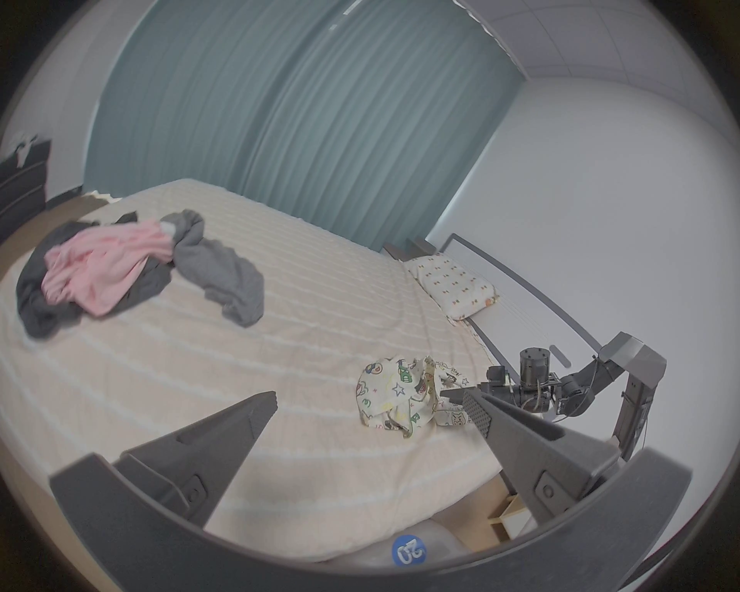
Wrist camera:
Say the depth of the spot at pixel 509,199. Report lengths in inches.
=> 49 inches
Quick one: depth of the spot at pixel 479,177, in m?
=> 1.53 meters
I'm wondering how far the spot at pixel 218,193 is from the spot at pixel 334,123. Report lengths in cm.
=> 93 centimeters
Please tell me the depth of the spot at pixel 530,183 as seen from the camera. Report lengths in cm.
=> 109 centimeters
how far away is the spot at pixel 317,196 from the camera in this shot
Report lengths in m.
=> 1.44 meters
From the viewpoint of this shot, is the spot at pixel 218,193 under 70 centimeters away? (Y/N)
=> N
